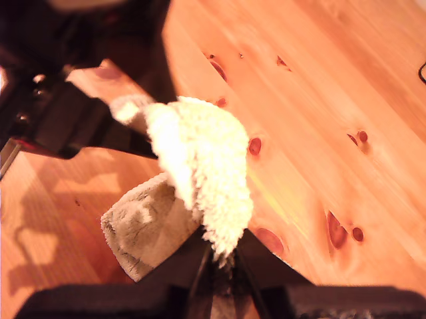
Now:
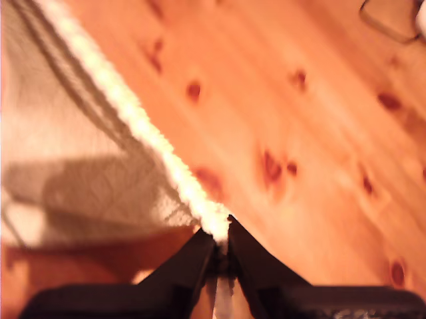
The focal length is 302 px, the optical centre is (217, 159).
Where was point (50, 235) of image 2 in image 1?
hidden
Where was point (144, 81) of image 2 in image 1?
hidden
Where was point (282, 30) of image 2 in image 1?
[342, 91]
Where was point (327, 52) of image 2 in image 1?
[388, 113]
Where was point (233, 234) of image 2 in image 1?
on the gripper
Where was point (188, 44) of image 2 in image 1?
[250, 101]
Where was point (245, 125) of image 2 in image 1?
[307, 184]
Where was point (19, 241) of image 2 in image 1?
hidden
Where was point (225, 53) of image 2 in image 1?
[286, 111]
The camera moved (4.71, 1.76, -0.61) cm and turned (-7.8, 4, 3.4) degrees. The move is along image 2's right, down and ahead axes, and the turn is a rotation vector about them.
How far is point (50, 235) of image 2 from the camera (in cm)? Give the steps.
Match in image 1: hidden, so can't triangulate
Estimated depth ≈ 27.9 cm
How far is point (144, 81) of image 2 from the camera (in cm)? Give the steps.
Match in image 1: hidden, so can't triangulate
Estimated depth ≈ 35.1 cm
